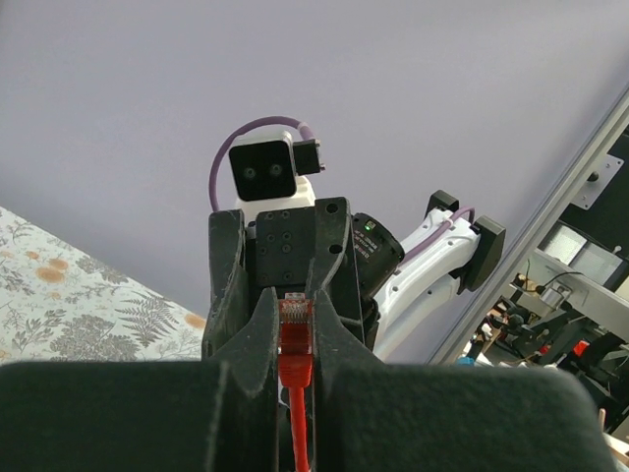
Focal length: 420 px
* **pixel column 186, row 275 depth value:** 81.3 centimeters
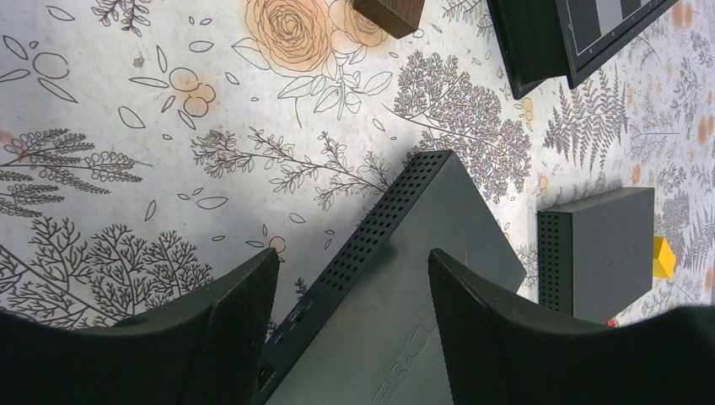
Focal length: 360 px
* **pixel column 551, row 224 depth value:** 26.3 centimeters
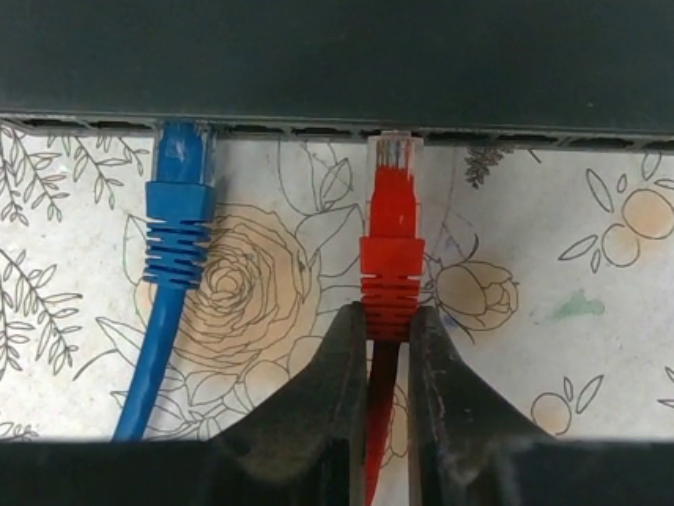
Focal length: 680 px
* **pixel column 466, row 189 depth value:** 15.5 centimeters
